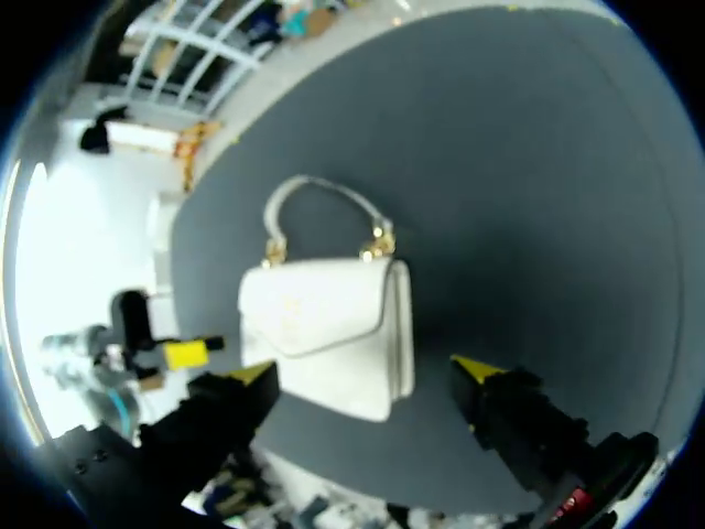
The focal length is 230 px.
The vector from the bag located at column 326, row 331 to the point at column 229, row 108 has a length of 3079 millimeters.
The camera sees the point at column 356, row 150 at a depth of 235 millimeters.
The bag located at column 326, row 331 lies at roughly 192 millimeters from the camera.
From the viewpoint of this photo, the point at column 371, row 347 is 171 millimeters away.
